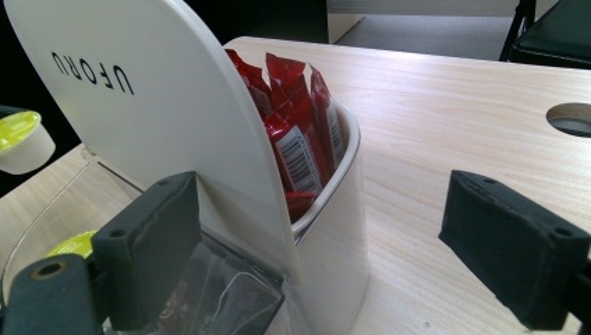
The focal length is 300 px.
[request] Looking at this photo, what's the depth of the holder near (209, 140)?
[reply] It's 0.084 meters away.
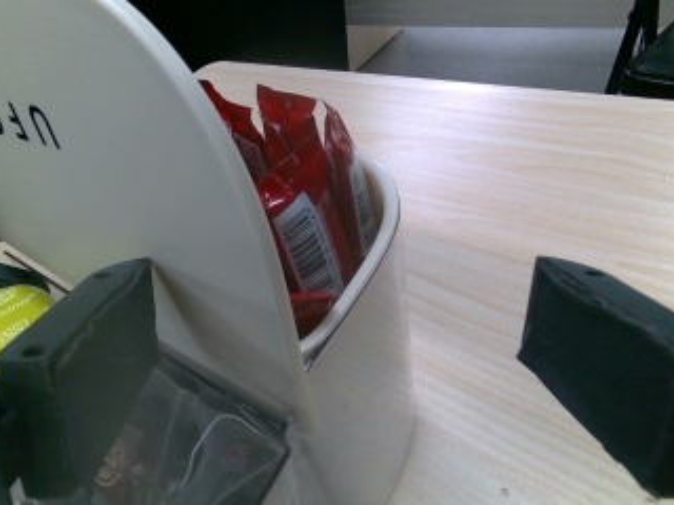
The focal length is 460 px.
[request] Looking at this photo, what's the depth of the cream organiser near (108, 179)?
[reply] It's 0.088 meters away.
